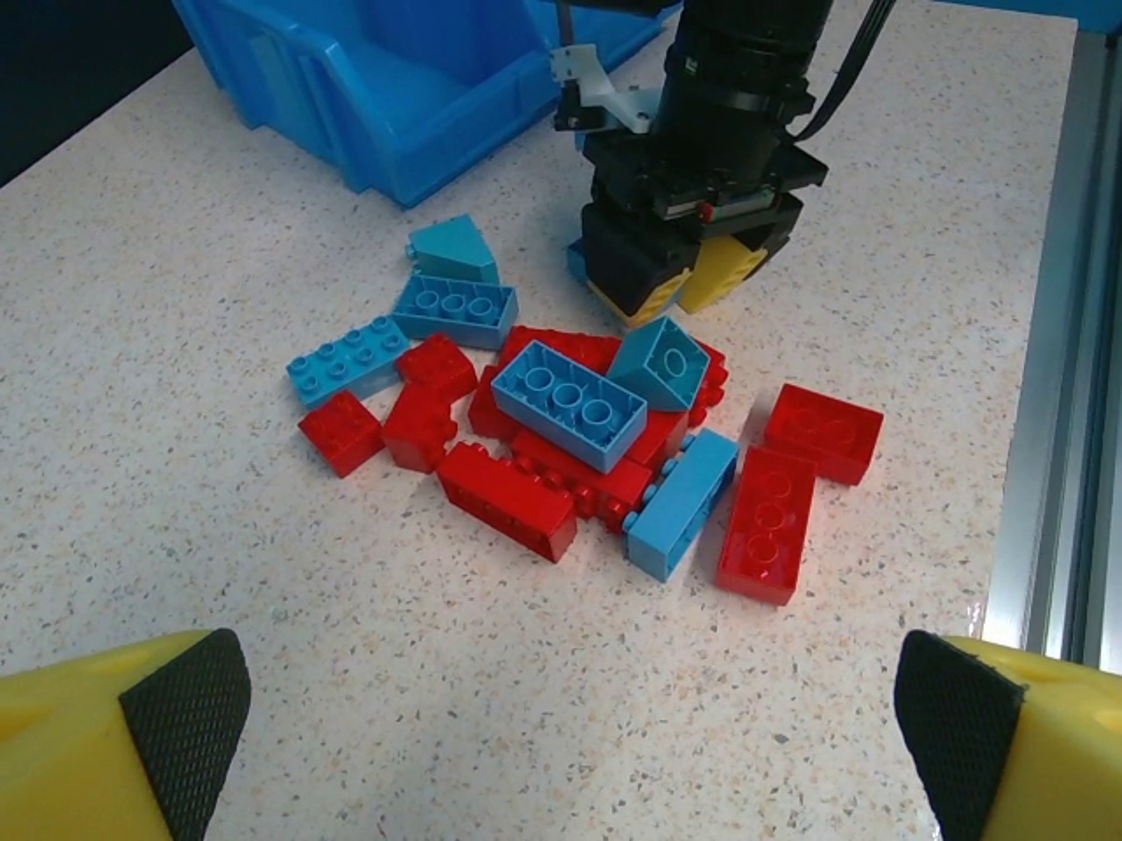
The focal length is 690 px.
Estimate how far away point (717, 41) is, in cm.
26.3
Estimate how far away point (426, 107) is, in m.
0.523
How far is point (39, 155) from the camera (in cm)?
53.9
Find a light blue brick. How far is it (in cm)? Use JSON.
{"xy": [356, 363], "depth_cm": 36.6}
